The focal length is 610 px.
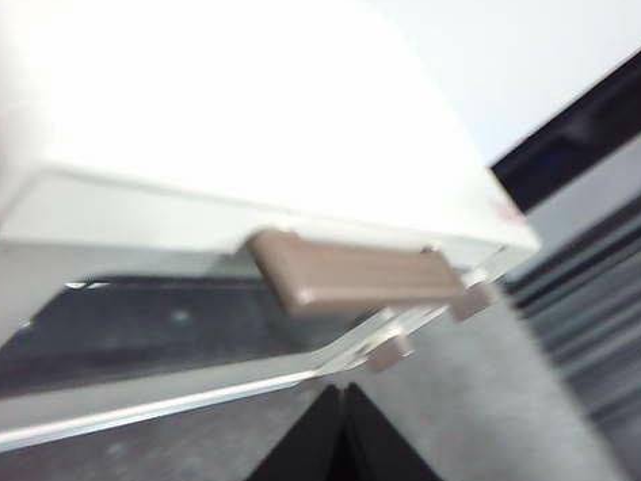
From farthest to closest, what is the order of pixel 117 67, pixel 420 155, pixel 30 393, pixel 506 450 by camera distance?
pixel 506 450 > pixel 420 155 > pixel 30 393 > pixel 117 67

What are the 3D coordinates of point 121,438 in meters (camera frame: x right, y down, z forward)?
(-0.109, 0.109, 0.341)

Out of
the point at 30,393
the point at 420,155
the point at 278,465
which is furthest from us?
the point at 420,155

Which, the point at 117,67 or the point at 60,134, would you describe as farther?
the point at 117,67

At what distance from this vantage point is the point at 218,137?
17.3cm

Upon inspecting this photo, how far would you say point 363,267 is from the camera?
0.223 metres

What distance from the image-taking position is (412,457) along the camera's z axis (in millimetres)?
87

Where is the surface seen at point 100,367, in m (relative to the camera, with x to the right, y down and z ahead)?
(-0.087, 0.050, 0.247)

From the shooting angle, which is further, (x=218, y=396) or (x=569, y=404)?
(x=569, y=404)

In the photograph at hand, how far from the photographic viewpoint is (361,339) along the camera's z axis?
42.0 cm

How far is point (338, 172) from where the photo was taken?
0.222 m

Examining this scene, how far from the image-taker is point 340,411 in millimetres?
105

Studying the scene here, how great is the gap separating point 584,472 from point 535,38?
2.462 ft

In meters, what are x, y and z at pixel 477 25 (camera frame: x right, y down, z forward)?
(0.255, -0.350, 1.000)

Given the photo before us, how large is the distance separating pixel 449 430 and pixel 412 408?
0.056 meters

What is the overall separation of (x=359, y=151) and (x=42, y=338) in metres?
0.136

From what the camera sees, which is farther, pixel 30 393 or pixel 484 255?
pixel 484 255

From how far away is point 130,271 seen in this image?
0.183 m

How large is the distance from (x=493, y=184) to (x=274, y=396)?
218mm

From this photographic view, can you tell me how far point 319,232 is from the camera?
0.696ft

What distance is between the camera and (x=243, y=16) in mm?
247

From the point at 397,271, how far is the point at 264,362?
0.488ft
